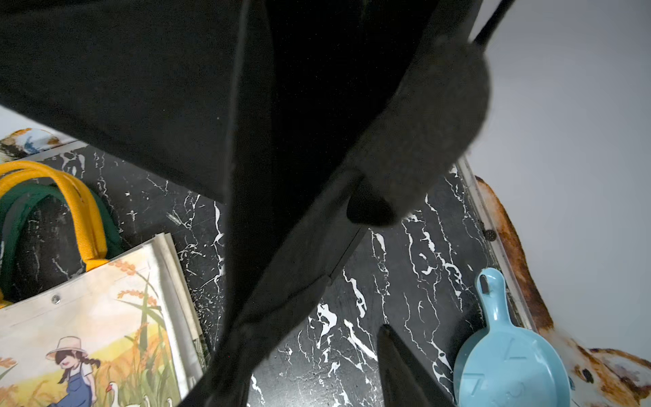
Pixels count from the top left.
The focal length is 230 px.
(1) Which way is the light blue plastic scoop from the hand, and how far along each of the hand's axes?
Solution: right by 25.9 centimeters, down by 23.2 centimeters, forward by 12.1 centimeters
